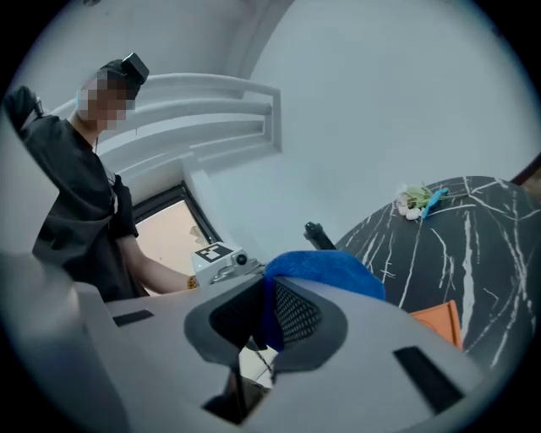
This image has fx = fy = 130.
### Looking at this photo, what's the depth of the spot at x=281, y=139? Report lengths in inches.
50.2 in

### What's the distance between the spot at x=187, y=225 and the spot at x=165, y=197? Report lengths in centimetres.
29.8 cm

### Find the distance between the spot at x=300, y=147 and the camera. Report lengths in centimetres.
115.0 cm

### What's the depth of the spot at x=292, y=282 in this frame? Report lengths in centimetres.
9.3 cm

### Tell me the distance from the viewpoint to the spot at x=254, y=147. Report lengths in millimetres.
1231 mm

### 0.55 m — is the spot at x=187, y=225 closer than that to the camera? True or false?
false

